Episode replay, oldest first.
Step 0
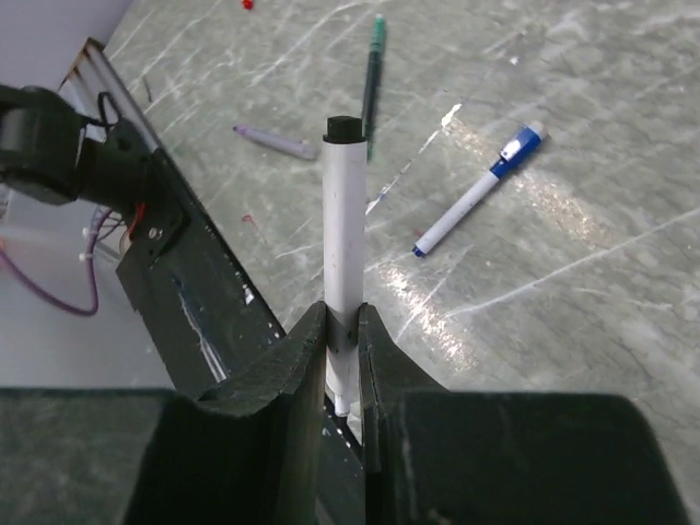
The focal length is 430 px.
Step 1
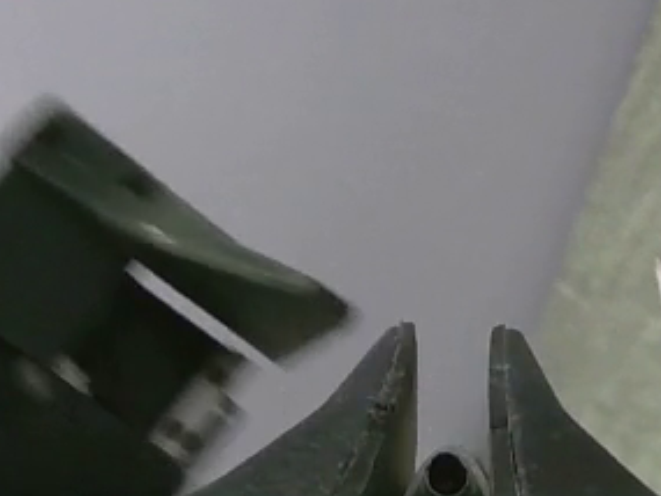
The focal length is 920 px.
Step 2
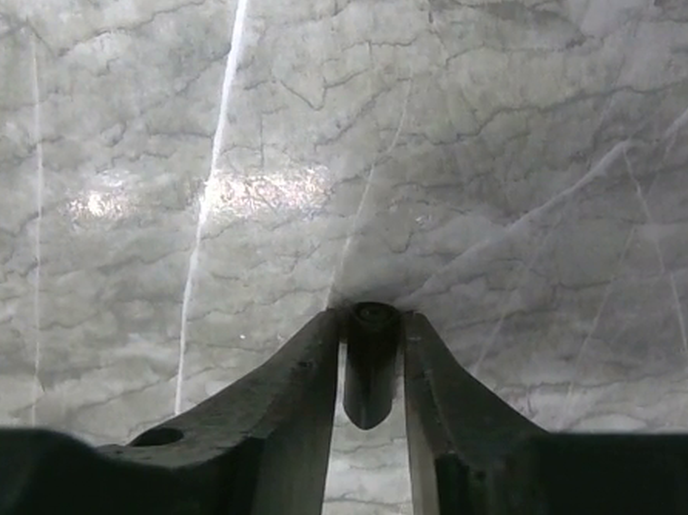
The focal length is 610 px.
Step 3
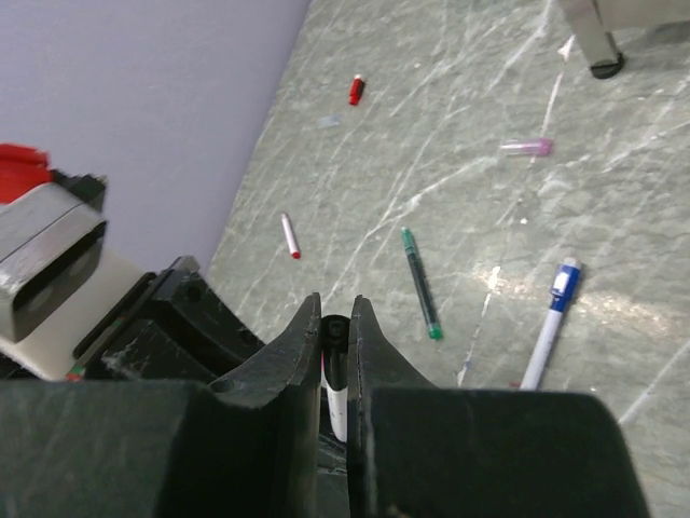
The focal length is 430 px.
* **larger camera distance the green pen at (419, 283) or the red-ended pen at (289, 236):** red-ended pen
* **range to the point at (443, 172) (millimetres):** 421
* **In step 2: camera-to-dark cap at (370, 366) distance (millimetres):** 147
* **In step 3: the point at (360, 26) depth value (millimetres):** 612
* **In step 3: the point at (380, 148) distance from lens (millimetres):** 498
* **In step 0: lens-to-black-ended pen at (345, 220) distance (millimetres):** 126
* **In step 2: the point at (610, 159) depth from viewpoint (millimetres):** 124
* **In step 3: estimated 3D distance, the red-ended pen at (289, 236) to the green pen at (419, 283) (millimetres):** 230
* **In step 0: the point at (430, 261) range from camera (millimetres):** 288
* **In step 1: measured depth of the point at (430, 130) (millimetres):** 805
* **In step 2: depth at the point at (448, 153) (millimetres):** 129
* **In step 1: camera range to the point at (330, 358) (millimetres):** 810
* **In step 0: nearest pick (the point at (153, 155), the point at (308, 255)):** point at (308, 255)
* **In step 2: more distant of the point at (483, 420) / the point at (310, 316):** point at (310, 316)
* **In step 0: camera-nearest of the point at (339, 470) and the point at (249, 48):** point at (339, 470)
